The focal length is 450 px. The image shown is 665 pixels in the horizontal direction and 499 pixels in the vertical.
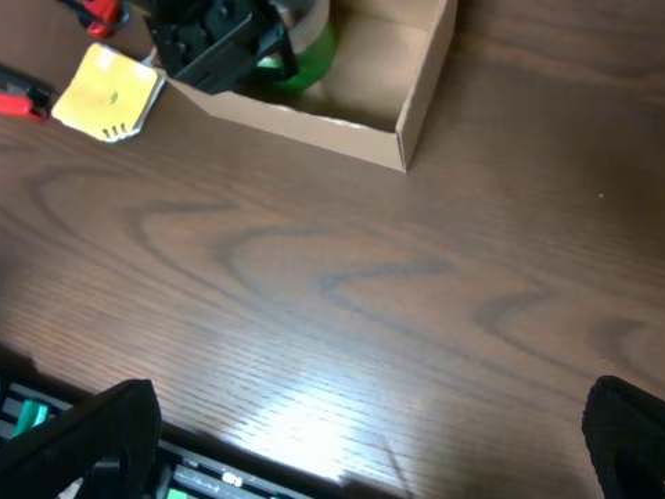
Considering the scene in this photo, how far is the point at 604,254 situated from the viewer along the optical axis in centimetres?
34.3

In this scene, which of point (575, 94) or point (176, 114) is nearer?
point (575, 94)

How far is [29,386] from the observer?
1.373 ft

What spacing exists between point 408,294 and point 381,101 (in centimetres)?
17.0

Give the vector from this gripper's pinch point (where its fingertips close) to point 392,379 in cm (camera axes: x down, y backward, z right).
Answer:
(7.2, -27.3, 4.3)

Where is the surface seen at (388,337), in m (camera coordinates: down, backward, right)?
(0.073, -0.372, 0.047)

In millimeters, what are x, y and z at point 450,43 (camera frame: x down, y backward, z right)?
(-181, -387, 105)

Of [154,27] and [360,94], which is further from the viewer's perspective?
[360,94]

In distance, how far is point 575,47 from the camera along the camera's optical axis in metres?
0.36

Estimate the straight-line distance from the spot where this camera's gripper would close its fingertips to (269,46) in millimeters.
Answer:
218

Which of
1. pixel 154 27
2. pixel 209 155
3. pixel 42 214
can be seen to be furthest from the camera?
pixel 42 214

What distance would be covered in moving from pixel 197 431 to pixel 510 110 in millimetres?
385

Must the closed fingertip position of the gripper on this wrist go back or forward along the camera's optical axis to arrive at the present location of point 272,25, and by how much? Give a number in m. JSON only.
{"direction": "forward", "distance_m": 0.154}

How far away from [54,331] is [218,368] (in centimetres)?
16.5

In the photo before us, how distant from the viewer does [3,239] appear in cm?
45.9

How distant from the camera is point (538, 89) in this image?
36.7cm

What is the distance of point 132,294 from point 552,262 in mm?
368

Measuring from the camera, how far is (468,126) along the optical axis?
0.38 m

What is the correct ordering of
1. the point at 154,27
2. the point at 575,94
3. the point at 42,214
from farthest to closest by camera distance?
1. the point at 42,214
2. the point at 575,94
3. the point at 154,27

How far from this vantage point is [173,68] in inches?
10.07

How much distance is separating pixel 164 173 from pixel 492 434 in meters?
0.37

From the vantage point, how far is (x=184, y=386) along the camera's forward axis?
1.329 ft

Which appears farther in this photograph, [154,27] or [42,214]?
[42,214]

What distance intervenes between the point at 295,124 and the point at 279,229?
0.322ft

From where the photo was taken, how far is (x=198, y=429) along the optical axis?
39.8 cm

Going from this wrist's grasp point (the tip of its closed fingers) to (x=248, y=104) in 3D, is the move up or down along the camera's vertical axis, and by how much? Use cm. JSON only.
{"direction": "up", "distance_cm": 14.0}

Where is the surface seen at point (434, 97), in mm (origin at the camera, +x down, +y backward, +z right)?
(-132, -385, 89)
